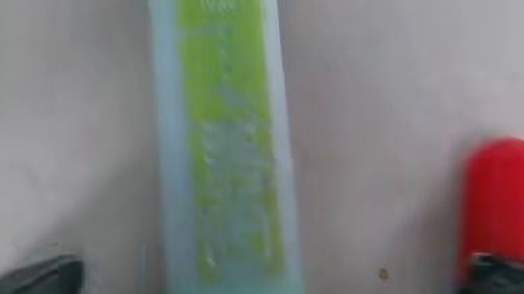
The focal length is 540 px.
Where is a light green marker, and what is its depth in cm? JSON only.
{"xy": [232, 224], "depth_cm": 9.4}
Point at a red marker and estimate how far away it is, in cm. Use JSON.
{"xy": [503, 189], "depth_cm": 11.3}
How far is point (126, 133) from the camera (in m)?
0.103
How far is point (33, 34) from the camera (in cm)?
10.2
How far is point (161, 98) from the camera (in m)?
0.101
